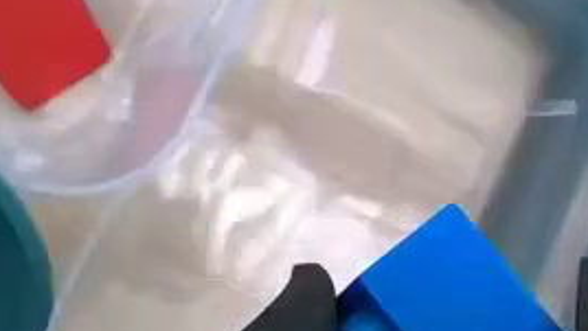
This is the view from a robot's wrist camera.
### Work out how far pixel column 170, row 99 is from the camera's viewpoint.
about 228 millimetres

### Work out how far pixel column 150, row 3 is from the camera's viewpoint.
about 223 millimetres

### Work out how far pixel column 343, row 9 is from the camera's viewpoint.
about 251 millimetres

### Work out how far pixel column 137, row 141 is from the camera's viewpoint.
about 225 millimetres

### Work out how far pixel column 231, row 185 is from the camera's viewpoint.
about 236 millimetres

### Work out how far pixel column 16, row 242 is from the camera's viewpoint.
about 138 millimetres

